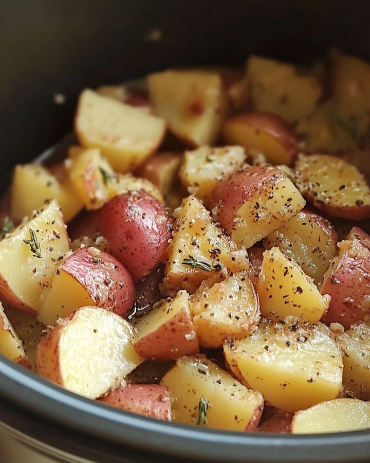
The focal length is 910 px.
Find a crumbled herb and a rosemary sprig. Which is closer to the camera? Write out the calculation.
Crumbled herb: pixel (34, 244), depth: about 40.6 cm
Rosemary sprig: pixel (203, 411), depth: about 36.8 cm
Depths: 36.8 < 40.6
Closer: rosemary sprig
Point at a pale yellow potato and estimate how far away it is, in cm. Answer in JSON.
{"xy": [289, 363], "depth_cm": 37.4}
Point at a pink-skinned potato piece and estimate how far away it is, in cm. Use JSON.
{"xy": [142, 400], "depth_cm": 36.3}
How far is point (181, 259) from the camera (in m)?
0.403
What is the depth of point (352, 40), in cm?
52.0
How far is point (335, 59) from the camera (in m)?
0.533
